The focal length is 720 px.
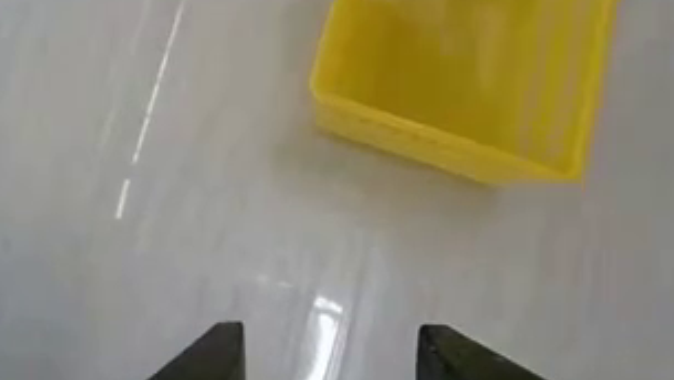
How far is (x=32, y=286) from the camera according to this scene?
0.922ft

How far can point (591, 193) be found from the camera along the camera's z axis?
0.353 m

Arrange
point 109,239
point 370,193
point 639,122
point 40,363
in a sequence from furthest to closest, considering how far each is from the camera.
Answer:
1. point 639,122
2. point 370,193
3. point 109,239
4. point 40,363

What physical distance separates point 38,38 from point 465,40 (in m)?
0.200

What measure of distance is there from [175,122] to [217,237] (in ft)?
0.181

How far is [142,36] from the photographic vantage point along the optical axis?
1.060ft

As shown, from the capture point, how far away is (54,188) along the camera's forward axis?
0.966 ft

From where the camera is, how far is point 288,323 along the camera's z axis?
11.87 inches

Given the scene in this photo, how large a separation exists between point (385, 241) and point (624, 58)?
162 millimetres

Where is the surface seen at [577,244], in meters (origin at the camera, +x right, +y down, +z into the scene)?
(0.111, 0.026, 0.344)

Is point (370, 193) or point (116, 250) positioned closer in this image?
point (116, 250)

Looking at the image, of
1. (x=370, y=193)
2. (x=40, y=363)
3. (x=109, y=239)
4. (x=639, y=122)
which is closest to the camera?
(x=40, y=363)

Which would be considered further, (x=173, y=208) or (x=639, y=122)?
(x=639, y=122)

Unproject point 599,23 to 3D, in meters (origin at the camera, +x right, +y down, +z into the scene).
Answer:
(0.108, -0.069, 0.313)

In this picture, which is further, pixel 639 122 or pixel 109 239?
pixel 639 122

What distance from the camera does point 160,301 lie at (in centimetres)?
29.1

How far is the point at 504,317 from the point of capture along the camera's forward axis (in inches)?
12.80

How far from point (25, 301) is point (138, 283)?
4.6 cm

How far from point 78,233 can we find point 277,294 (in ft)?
0.289

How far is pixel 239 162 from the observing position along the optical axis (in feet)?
1.039

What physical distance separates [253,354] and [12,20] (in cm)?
18.2

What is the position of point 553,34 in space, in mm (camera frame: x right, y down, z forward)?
(99, -71, 346)

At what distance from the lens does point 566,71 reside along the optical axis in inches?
12.71
